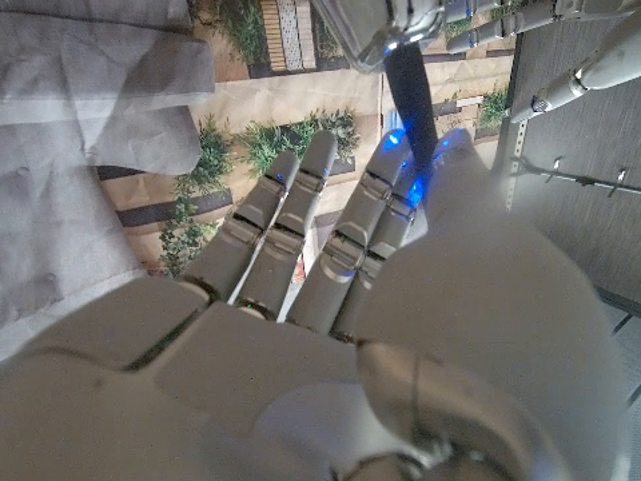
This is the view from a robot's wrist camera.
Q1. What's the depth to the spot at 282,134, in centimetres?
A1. Maybe 55.9 cm.

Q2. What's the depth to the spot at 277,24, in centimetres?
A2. Maybe 49.8 cm.

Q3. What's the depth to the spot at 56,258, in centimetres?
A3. Maybe 47.8 cm.

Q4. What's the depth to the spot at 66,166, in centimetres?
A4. Maybe 44.9 cm.

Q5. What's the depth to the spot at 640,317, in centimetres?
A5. Maybe 149.5 cm.

